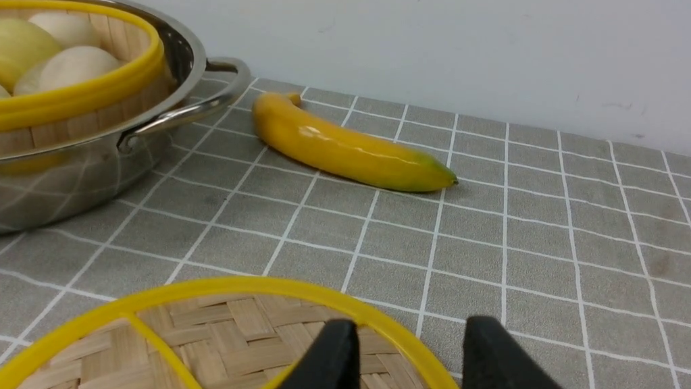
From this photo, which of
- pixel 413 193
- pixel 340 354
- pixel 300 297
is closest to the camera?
pixel 340 354

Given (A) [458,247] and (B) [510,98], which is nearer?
(A) [458,247]

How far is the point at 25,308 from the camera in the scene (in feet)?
0.948

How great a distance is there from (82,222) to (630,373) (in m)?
0.292

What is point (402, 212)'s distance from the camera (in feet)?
1.234

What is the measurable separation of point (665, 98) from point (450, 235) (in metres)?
0.242

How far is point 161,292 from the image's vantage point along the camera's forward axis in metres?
0.277

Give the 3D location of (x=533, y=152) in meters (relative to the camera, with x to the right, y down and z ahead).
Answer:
(0.145, -0.033, 0.466)

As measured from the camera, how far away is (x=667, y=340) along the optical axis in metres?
0.300

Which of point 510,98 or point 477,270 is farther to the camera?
point 510,98

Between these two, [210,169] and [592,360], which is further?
[210,169]

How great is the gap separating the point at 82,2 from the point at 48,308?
0.804ft

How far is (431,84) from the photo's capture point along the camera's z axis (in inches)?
20.04

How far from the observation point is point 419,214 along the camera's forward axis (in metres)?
0.377

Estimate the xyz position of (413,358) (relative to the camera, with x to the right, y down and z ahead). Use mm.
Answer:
(28, 69, 256)

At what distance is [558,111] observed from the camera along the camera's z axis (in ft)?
1.633

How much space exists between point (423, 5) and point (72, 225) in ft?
0.963

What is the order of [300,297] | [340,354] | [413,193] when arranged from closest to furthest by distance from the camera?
[340,354], [300,297], [413,193]

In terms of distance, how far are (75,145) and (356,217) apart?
155 millimetres

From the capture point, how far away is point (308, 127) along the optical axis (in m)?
0.403

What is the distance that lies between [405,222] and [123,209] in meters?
0.162

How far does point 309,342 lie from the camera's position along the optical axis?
0.258 m

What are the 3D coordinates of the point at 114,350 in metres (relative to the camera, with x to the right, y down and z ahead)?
(-0.091, 0.061, 0.248)
